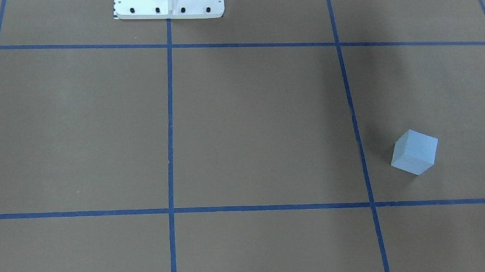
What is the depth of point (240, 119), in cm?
92.4
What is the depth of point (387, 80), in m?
0.984
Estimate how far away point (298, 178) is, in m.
0.877
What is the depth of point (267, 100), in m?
0.953
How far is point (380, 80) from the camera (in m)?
0.984
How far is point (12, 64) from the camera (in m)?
0.956
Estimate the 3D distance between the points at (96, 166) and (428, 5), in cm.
91.4
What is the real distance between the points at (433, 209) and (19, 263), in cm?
80.6
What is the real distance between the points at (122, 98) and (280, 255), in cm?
46.4
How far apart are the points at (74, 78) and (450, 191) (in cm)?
83.2
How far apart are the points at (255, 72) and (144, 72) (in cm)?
25.1
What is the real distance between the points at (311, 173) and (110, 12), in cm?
60.3
